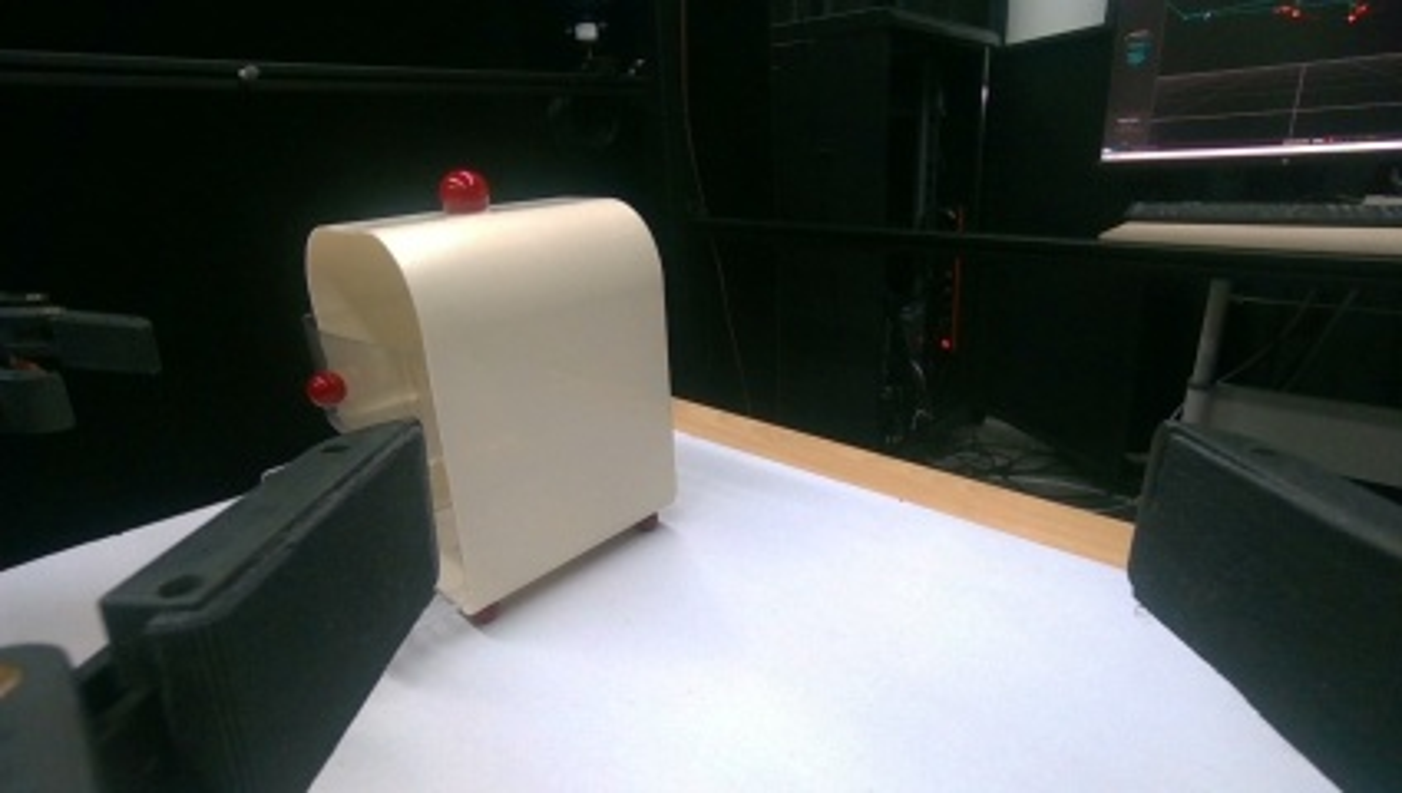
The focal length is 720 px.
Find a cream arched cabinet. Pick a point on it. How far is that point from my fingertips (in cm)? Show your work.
Where the fingertips would meet: at (758, 438), depth ≈ 11.2 cm
Cream arched cabinet: at (527, 381), depth ≈ 37.2 cm
Ahead = object depth − fingertip depth = 37.2 − 11.2 = 26.0 cm
Right of the fingertips ≈ -9.9 cm
Down from the fingertips ≈ -1.4 cm
Distance = √(ahead² + right² + down²) = √(26.0² + (-9.9)² + (-1.4)²) = 27.9 cm
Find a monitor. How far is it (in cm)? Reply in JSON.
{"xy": [1254, 77], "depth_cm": 130.0}
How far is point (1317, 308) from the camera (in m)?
1.600
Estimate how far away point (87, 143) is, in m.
0.966
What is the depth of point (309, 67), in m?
1.093
